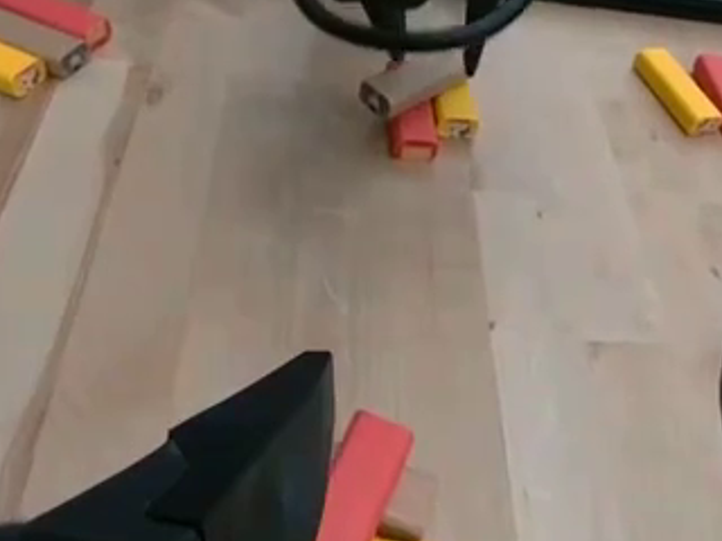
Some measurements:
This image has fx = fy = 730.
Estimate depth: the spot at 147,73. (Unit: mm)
434 mm
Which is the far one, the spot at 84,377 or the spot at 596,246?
the spot at 596,246
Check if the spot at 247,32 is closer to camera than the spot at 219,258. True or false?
false
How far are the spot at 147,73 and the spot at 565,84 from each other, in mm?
262 mm
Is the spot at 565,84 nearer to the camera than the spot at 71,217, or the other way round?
the spot at 71,217
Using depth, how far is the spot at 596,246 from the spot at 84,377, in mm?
258 mm
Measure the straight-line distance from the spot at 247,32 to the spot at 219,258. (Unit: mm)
185 mm
